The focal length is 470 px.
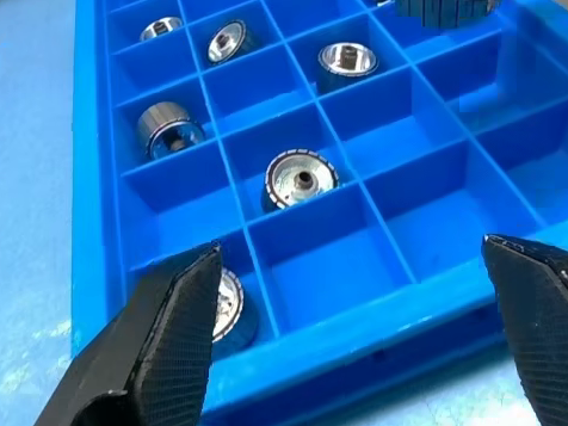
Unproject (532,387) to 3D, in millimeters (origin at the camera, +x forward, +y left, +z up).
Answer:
(85, -46, -32)

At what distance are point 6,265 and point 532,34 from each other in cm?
28.3

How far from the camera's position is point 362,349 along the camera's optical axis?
132 mm

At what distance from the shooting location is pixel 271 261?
20.8 cm

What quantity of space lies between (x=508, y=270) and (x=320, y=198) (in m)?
0.102

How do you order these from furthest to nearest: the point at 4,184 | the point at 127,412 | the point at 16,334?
the point at 4,184 → the point at 16,334 → the point at 127,412

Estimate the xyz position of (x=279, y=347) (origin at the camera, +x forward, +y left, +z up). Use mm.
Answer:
(136, 1, -38)

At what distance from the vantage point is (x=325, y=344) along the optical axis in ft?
0.440

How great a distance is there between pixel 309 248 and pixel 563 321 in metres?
0.140

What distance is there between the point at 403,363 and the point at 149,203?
0.138 m

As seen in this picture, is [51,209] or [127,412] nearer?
[127,412]

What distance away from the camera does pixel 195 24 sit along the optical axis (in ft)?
0.881

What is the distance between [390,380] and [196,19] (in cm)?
24.4

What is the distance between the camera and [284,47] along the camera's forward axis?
244mm

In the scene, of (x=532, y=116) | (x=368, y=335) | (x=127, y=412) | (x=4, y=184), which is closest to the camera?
(x=127, y=412)

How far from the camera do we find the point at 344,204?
7.68 inches

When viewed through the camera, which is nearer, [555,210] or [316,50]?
[555,210]

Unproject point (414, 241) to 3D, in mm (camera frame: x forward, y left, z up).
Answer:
(199, -56, -12)

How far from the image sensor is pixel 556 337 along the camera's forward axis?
7.5cm

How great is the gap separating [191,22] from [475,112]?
0.183m

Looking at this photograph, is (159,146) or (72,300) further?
(159,146)

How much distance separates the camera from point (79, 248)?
174 mm

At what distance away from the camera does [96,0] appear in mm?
279
